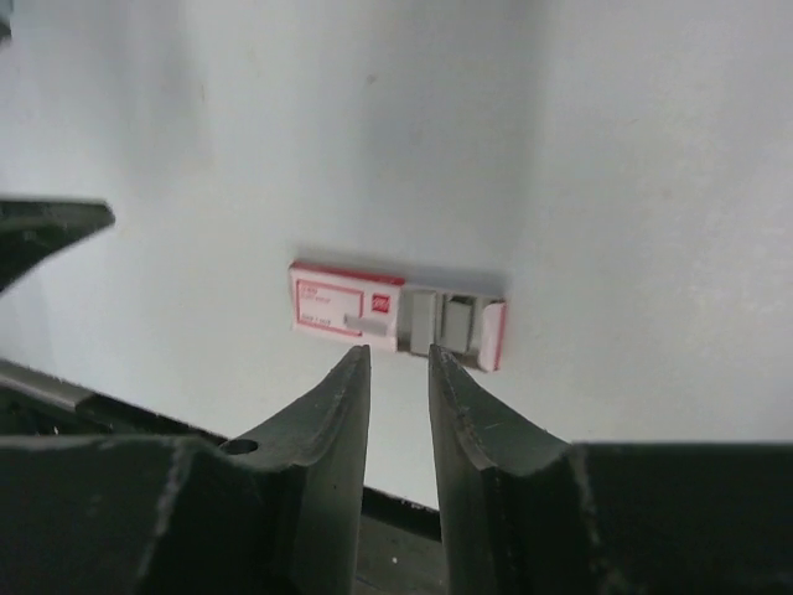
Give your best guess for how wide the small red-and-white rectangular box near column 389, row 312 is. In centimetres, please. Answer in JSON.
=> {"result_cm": 4.0}
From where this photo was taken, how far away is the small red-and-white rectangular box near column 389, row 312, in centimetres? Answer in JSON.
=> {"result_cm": 25.6}
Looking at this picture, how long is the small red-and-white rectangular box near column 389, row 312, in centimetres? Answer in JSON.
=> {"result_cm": 11.9}
